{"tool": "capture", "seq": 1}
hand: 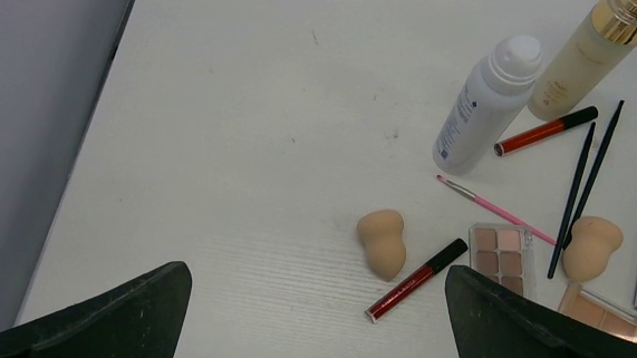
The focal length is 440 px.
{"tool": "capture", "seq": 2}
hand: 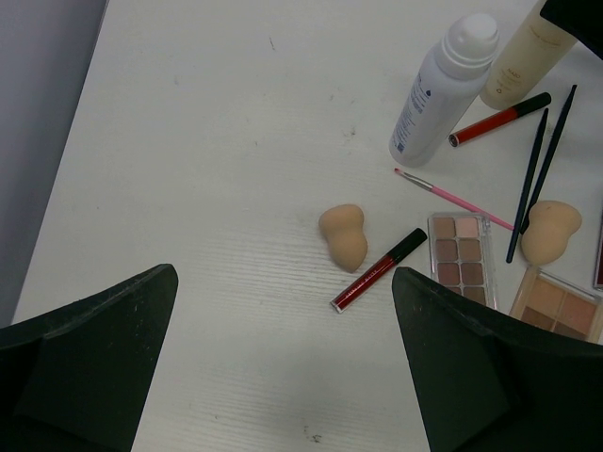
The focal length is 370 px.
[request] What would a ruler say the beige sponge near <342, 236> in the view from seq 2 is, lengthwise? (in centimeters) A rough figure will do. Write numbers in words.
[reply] Six centimetres.
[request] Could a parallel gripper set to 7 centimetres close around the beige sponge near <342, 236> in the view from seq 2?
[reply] Yes.
